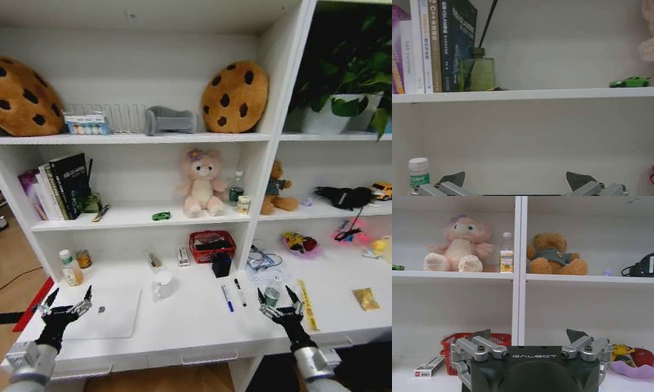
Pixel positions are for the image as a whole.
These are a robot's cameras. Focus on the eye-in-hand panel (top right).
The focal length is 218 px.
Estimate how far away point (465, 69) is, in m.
0.553
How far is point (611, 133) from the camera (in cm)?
67.7
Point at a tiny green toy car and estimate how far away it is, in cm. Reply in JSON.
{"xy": [629, 82], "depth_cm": 44.5}
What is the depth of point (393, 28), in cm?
49.5
